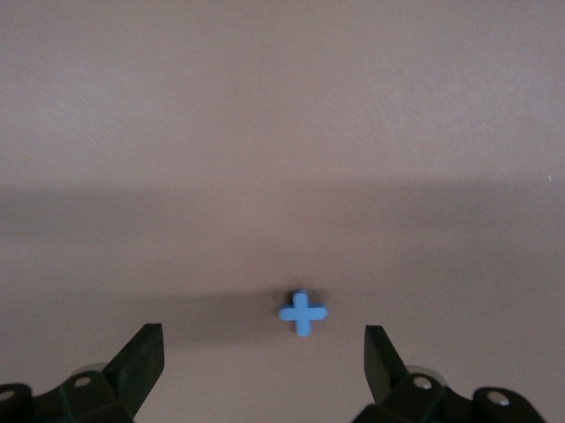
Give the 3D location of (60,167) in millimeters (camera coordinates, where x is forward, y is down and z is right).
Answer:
(203, -28, -134)

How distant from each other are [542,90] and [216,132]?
0.20m

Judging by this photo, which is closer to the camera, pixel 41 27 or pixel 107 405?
pixel 107 405

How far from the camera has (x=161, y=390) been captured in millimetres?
230

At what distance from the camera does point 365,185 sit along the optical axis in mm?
212

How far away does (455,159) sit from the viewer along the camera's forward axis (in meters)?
0.21

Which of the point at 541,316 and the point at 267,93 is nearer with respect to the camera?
the point at 267,93

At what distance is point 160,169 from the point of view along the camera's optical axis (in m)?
0.20

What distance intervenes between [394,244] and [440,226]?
0.03 metres

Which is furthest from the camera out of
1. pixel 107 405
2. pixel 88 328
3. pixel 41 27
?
pixel 88 328

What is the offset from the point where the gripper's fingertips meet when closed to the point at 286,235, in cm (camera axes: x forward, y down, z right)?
(5.1, -4.9, 1.1)

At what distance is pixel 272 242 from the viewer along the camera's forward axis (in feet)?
0.71

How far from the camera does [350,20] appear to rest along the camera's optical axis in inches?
7.67

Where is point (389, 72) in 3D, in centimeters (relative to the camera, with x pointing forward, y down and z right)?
(20.1, -8.4, 6.2)

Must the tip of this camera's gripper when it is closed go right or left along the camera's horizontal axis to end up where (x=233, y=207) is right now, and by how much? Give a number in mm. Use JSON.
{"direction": "left", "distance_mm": 22}

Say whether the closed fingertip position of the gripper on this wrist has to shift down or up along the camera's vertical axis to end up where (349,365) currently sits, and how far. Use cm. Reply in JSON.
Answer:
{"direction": "down", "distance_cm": 4.0}

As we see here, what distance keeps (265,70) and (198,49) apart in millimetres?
40

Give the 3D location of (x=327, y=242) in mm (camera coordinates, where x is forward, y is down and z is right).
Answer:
(217, 17, 26)

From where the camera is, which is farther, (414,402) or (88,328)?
(88,328)

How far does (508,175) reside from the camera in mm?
214

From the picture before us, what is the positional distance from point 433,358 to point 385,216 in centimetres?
10.7

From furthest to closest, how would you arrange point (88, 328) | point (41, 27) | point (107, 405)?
point (88, 328) > point (41, 27) > point (107, 405)

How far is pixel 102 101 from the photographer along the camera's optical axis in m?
0.20

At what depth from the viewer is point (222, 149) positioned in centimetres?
20.5

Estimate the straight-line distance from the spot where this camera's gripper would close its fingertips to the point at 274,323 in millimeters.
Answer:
62

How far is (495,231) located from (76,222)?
0.869 ft

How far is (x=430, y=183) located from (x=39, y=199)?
0.24 m
